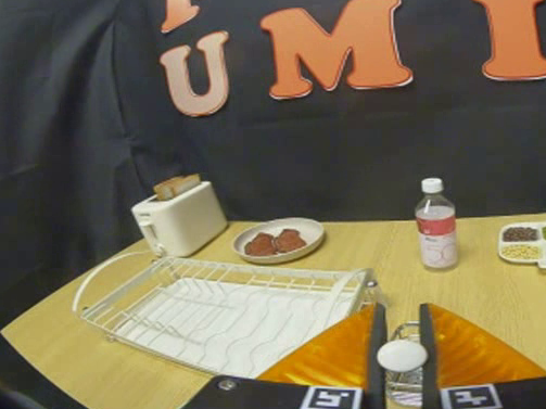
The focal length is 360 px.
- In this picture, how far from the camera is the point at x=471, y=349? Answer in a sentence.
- The camera is 9.0 cm from the point at x=471, y=349.
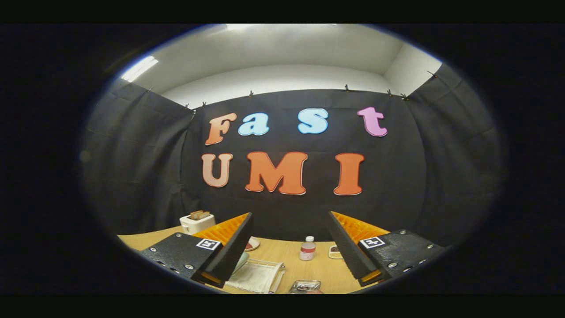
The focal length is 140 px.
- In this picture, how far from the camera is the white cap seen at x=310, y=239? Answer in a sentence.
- The camera is 49.8 cm from the white cap seen at x=310, y=239.
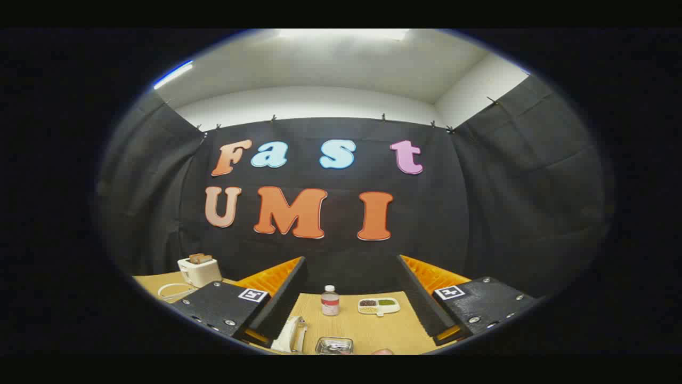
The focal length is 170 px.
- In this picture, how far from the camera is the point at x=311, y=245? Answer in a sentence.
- The camera is 73.7 cm from the point at x=311, y=245.
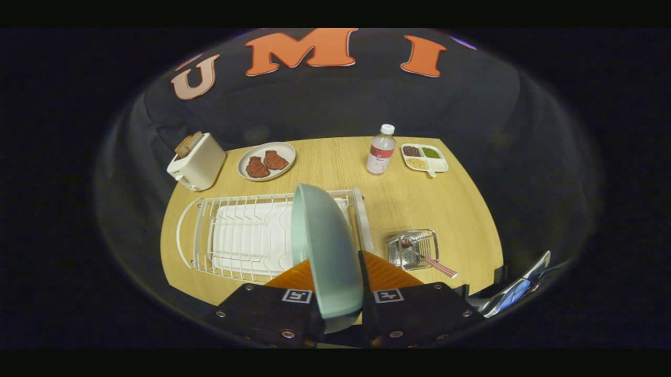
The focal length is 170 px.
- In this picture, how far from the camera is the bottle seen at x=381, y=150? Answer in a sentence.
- The camera is 39.4 cm from the bottle seen at x=381, y=150.
